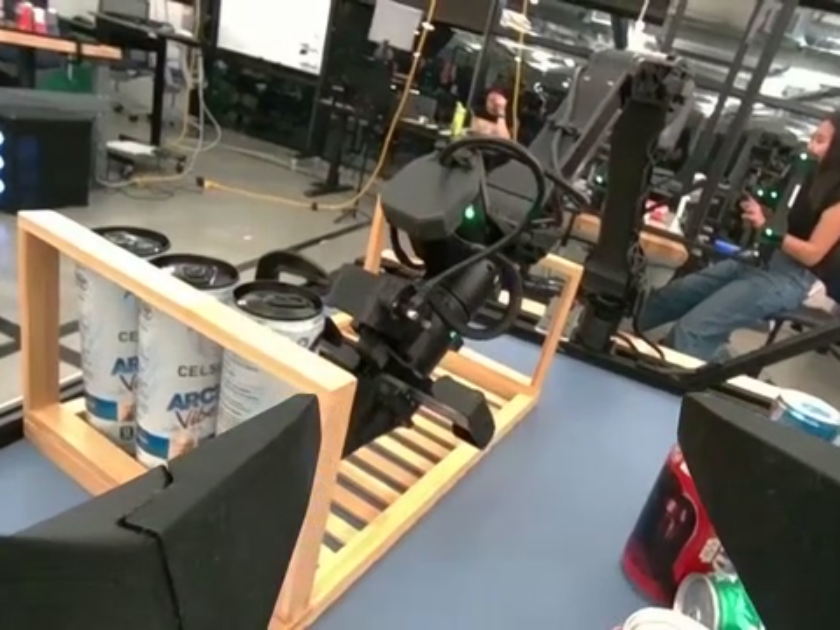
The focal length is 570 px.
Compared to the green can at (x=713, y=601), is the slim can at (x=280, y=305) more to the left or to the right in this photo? Left.
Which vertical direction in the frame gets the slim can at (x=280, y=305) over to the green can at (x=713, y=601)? Down.
